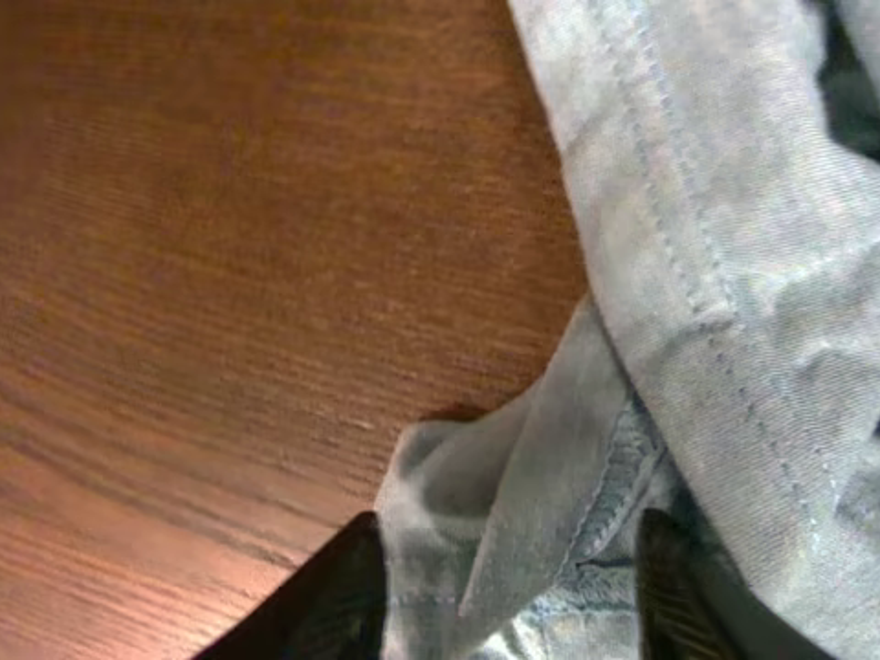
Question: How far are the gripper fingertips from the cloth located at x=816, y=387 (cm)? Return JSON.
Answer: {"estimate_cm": 5.3}

